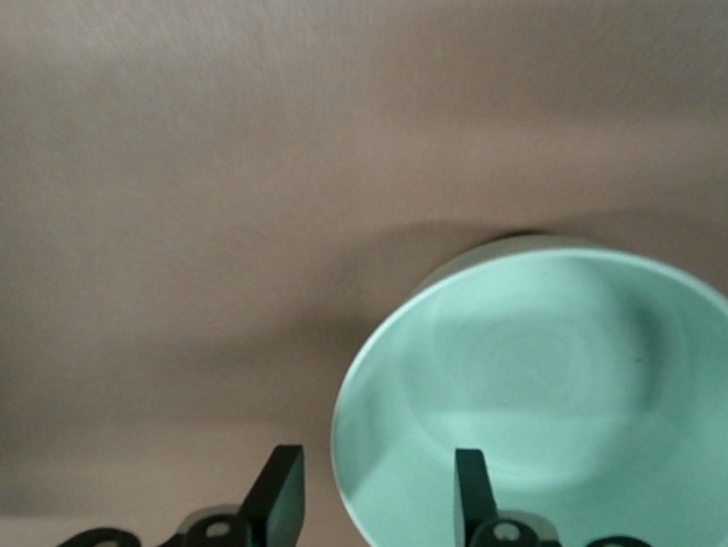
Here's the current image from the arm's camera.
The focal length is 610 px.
How far away does the surface at 260,58 sit from the point where this was shot, in cm? No need to be exact. Format: JSON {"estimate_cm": 17}
From where this photo was taken, how far away is the surface at 516,33, in cm? No need to be exact. Format: JSON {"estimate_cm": 16}
Say how far the surface at 618,101 is from the surface at 516,33. Give it in cm. No need to be exact. Format: JSON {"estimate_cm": 3}
The surface at 90,544 vs the surface at 636,117: is the first one nearer the camera? Format: JSON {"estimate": true}
